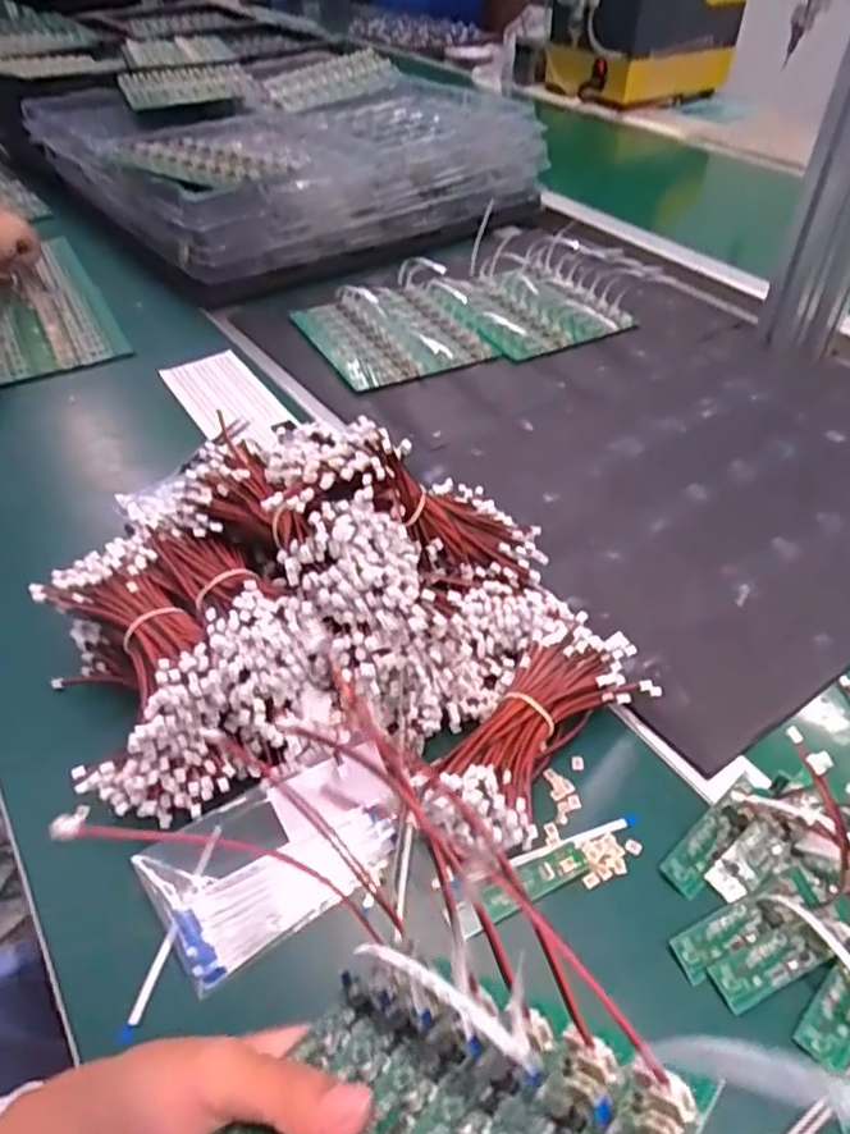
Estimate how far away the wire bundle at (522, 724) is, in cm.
45.3
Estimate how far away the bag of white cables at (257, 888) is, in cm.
41.7
